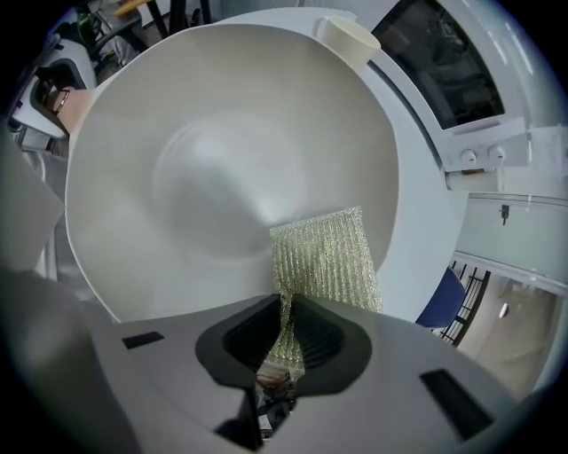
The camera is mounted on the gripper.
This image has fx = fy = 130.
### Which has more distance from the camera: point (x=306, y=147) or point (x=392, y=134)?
point (x=306, y=147)

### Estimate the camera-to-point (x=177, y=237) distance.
13.3 centimetres

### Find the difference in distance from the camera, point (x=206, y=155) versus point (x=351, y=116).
2.2 centimetres

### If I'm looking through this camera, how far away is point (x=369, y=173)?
11.5 centimetres

